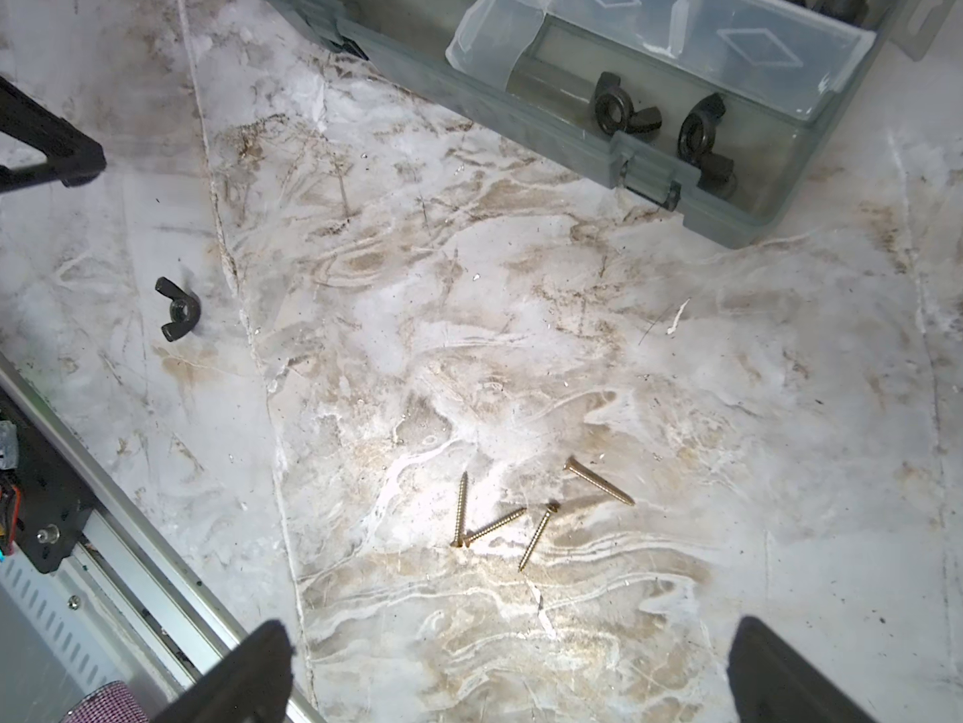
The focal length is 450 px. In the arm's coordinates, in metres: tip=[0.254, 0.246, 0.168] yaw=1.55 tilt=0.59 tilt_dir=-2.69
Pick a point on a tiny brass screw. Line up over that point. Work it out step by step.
Tiny brass screw: at (554, 504)
Going straight down, the gripper lands at: (590, 500)
Gap right in the image ~ -0.019 m
Gap up in the image ~ -0.003 m
Image right, in the arm's axes = (cos(yaw), sin(yaw)) = (cos(1.55), sin(1.55)) = (0.021, 1.000)
Image up, in the arm's axes = (-sin(yaw), cos(yaw)) = (-1.000, 0.021)
Move = gap right * image right + gap up * image up = -0.019 * (0.021, 1.000) + (-0.003) * (-1.000, 0.021) = (0.003, -0.019) m
New position = tip + move = (0.254, 0.246) + (0.003, -0.019) = (0.257, 0.227) m
Length of the move = sqrt(0.003**2 + (-0.019)**2) = 0.019 m
Already lined up (within 0.02 m)? 0.019 < 0.02, so yes
